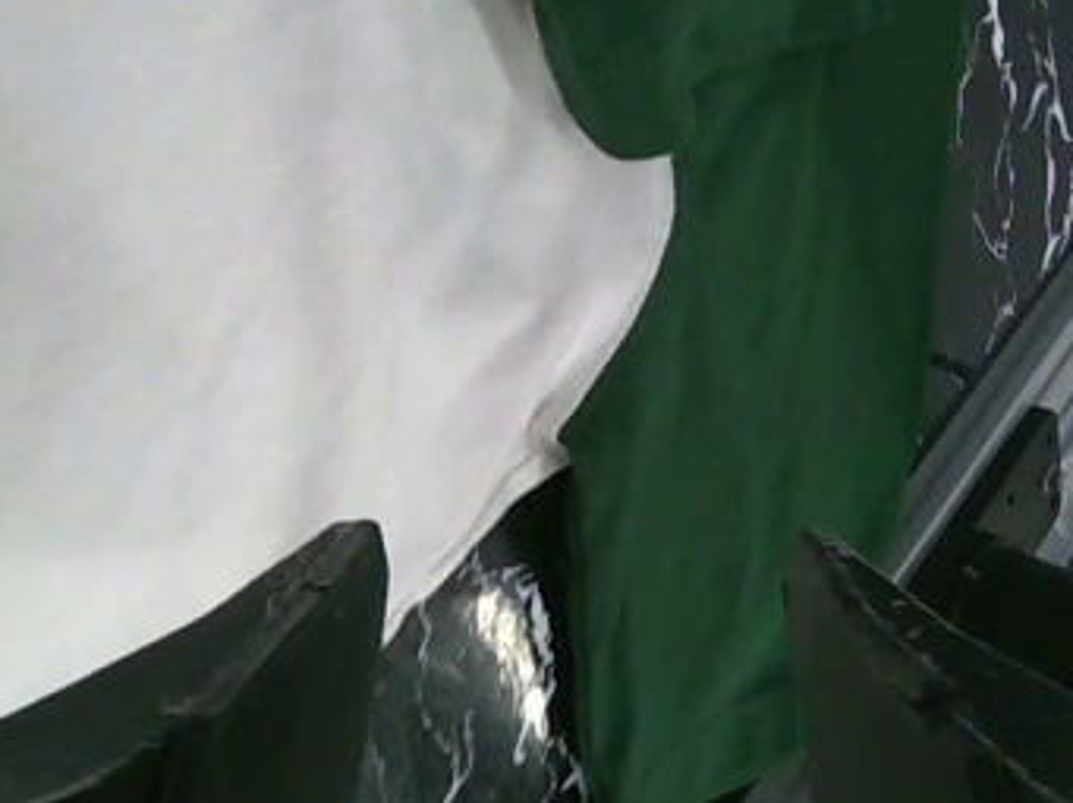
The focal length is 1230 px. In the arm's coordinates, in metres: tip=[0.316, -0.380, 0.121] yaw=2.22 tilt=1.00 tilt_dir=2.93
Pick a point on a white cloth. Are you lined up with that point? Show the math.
White cloth: at (102, 203)
Where the gripper would land if lowered vertically: (141, 400)
Error right in the picture ≈ -0.004 m
Error up in the picture ≈ 0.034 m
Picture right, in the arm's axes = (cos(yaw), sin(yaw)) = (cos(2.22), sin(2.22)) = (-0.605, 0.797)
Picture up, in the arm's axes = (-sin(yaw), cos(yaw)) = (-0.797, -0.605)
Move = error right * picture right + error up * picture up = -0.004 * (-0.605, 0.797) + 0.034 * (-0.797, -0.605) = (-0.025, -0.024) m
New position = tip + move = (0.316, -0.380) + (-0.025, -0.024) = (0.291, -0.404) m
Distance to move = sqrt((-0.025)^2 + (-0.024)^2) = 0.035 m
Lined up (within 0.02 m)? 0.035 >= 0.02, so no
